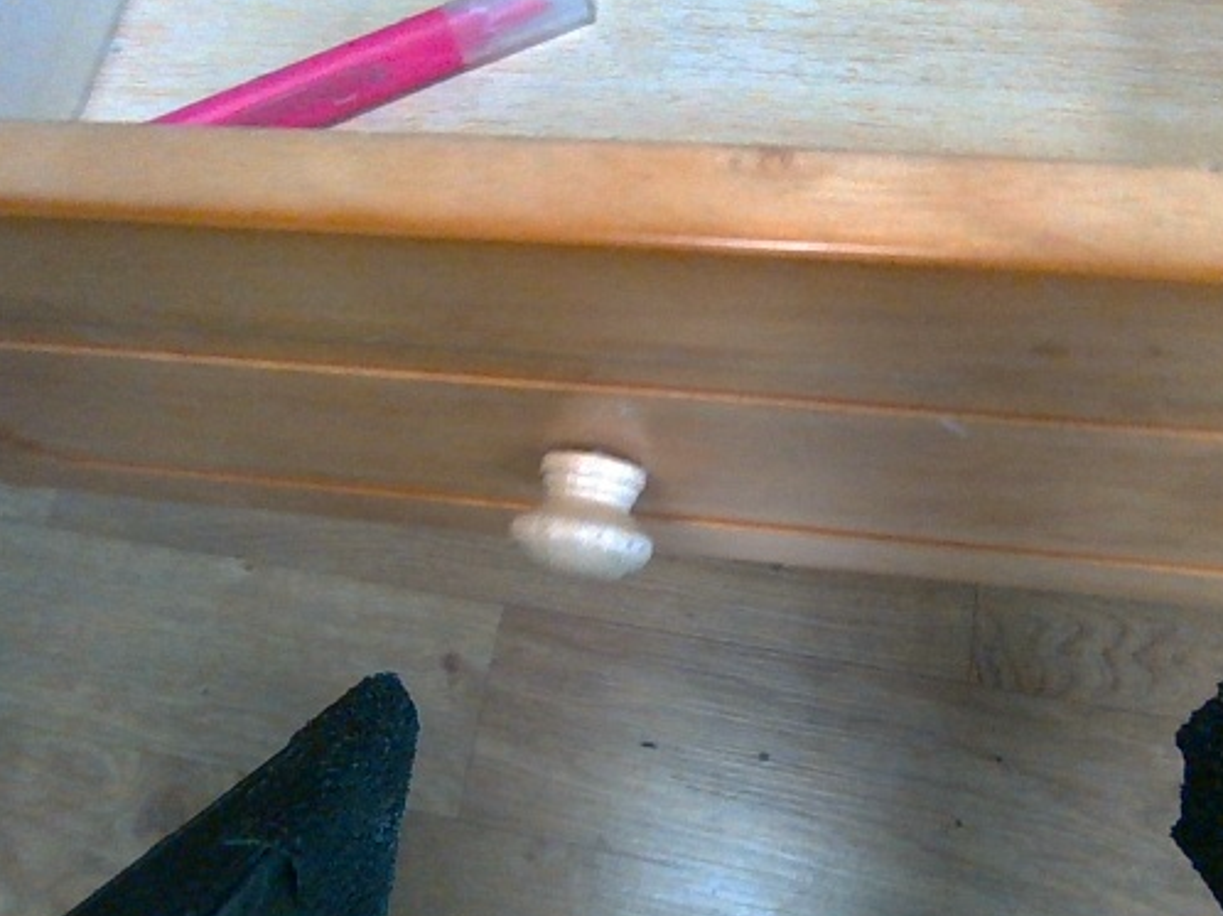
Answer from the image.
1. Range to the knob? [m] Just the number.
0.166
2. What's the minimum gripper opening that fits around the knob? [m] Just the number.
0.019
